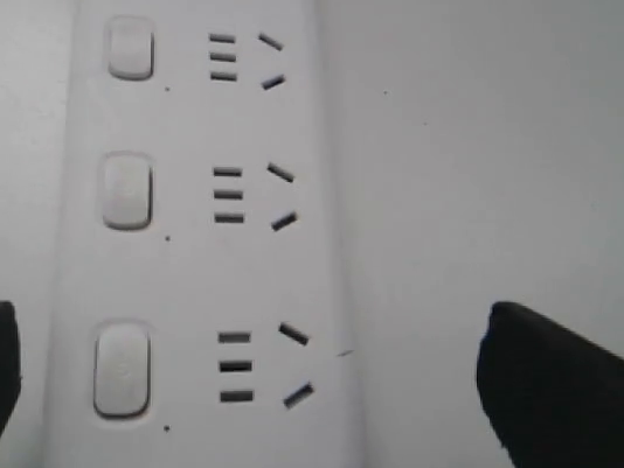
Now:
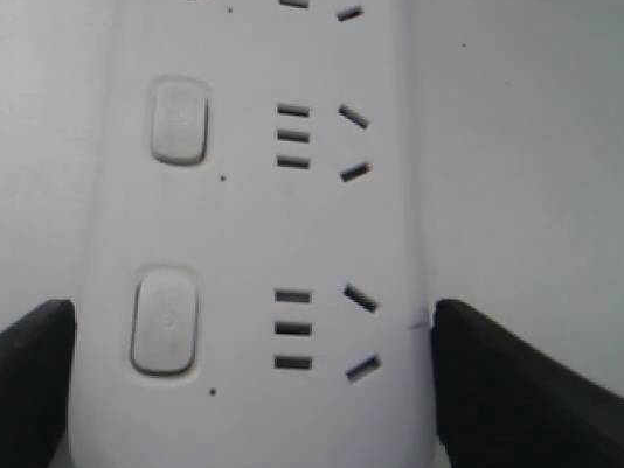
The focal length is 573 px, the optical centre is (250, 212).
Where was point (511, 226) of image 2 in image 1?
[438, 253]
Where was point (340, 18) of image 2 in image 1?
[265, 87]
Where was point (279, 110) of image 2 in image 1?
[215, 172]
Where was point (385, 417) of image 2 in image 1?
[319, 436]
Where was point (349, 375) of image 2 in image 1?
[287, 402]
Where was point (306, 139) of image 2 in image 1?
[240, 196]
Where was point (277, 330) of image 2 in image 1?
[221, 369]
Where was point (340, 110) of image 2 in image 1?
[269, 168]
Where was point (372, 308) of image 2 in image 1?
[304, 341]
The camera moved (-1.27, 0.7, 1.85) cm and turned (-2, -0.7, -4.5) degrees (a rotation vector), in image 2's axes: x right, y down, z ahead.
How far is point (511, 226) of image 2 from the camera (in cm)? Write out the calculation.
Match in image 1: (438, 253)
Lens distortion: small
Without the rotation = (438, 253) rotated by (2, 0.7, 4.5) degrees = (442, 248)
Shift in x = 442 - 511 = -69 px
Pixels from centre = 442 - 250 = 192 px
Depth = (focal length * move right - pixels from centre * move ahead) / shift = (573 * (-1.27) - 192 * 1.85) / (-69) = (-727.71 - 355.2) / (-69) = -1082.91 / (-69) = 15.7 cm
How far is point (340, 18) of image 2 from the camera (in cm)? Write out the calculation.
Match in image 1: (265, 87)
Lens distortion: small
Without the rotation = (265, 87) rotated by (2, 0.7, 4.5) degrees = (283, 68)
Shift in x = 283 - 340 = -57 px
Pixels from centre = 283 - 250 = 33 px
Depth = (focal length * move right - pixels from centre * move ahead) / shift = (573 * (-1.27) - 33 * 1.85) / (-57) = (-727.71 - 61.05) / (-57) = -788.76 / (-57) = 13.8 cm
